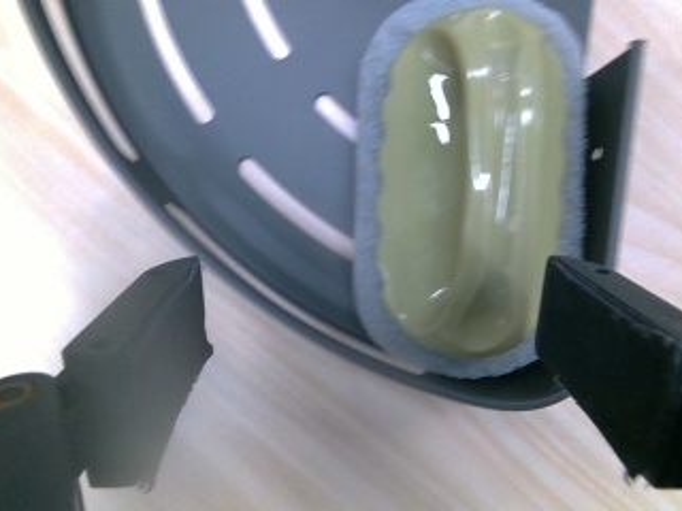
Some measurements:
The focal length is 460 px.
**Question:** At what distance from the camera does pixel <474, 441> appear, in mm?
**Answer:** About 193 millimetres.

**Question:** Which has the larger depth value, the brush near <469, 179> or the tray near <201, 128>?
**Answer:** The tray.

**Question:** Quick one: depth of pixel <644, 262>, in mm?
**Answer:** About 184 millimetres.

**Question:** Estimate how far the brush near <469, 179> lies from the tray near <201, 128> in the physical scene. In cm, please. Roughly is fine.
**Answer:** About 11 centimetres.

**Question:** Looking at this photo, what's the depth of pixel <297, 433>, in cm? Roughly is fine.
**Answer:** About 20 centimetres.

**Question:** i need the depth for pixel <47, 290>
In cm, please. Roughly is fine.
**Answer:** About 20 centimetres.

